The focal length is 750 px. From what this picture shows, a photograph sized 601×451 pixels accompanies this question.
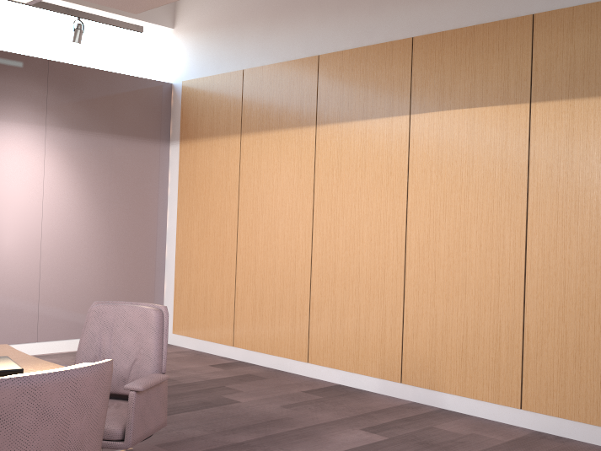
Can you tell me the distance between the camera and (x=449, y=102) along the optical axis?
6033mm

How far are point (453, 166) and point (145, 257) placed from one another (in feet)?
13.2

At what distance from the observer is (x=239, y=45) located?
25.9 ft

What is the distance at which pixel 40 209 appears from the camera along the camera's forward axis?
24.9 feet

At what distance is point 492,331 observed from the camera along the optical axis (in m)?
5.72

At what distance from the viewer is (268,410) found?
570 centimetres

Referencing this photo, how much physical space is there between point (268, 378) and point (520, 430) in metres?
2.37

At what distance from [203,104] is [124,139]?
38.0 inches

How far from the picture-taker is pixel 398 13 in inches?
253

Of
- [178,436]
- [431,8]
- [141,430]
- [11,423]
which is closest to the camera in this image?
[11,423]

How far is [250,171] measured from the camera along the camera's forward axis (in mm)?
7701

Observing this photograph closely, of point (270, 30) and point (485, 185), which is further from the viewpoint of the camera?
point (270, 30)

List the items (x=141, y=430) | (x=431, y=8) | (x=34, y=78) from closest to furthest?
(x=141, y=430)
(x=431, y=8)
(x=34, y=78)

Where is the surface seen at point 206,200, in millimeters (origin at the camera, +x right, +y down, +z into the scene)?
(-1030, -279, 8197)

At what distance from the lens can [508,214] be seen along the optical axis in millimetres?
5643

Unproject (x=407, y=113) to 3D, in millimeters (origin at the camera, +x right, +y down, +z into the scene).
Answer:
(903, -947, 6323)

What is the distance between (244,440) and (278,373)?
2254mm

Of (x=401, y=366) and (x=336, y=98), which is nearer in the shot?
(x=401, y=366)

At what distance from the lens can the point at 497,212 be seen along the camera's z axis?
5709 mm

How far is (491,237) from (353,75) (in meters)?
2.02

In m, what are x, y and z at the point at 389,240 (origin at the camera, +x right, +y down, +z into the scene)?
(0.76, 0.13, 6.42)

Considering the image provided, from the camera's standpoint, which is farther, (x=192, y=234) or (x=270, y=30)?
(x=192, y=234)

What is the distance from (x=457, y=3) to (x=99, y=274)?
4.65m
